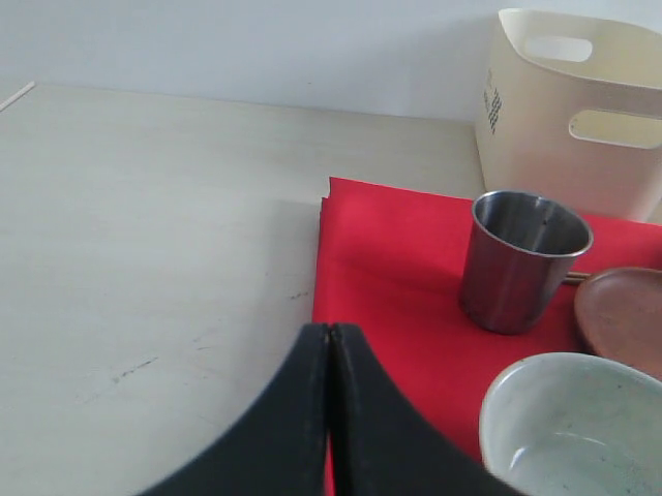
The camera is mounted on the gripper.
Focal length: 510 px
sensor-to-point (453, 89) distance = 65.7 cm
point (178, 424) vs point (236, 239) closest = Point (178, 424)
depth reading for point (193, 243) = 43.1 cm
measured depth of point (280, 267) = 41.5 cm
